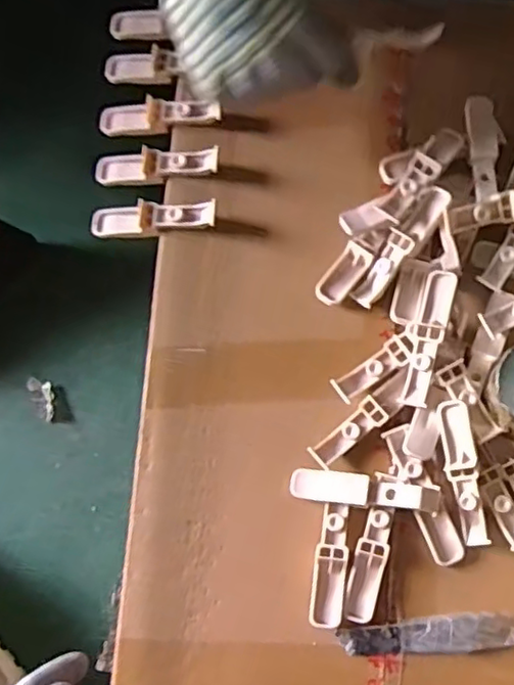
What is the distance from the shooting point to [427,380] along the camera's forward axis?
0.445 m

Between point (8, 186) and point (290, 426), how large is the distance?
1.698 ft

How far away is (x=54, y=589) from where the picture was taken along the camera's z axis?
0.784 m

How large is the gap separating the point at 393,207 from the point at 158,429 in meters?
0.230

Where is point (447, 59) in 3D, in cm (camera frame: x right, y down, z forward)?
(15.6, -22.6, 55.2)

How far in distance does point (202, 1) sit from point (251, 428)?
0.889ft

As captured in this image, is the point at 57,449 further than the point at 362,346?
Yes

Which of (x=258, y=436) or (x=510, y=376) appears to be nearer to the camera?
(x=510, y=376)

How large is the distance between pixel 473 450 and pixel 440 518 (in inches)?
2.07

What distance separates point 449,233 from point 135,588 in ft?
1.079

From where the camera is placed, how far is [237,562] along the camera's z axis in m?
0.436

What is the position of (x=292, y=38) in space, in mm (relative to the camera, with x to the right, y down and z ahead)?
(25, -188, 443)

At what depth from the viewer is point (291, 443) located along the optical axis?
0.454 m

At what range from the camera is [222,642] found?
0.421m

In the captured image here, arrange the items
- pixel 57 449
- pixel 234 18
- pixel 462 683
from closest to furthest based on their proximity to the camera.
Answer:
1. pixel 462 683
2. pixel 234 18
3. pixel 57 449

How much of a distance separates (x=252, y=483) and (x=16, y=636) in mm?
482

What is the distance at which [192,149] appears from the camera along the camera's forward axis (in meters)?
0.537

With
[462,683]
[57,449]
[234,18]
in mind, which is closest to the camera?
[462,683]

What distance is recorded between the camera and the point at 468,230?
48.1 cm

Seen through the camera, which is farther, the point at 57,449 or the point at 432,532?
the point at 57,449

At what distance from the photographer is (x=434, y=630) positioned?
15.87 inches

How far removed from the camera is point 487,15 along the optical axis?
561mm

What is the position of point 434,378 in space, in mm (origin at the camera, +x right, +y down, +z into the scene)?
(124, 25, 446)
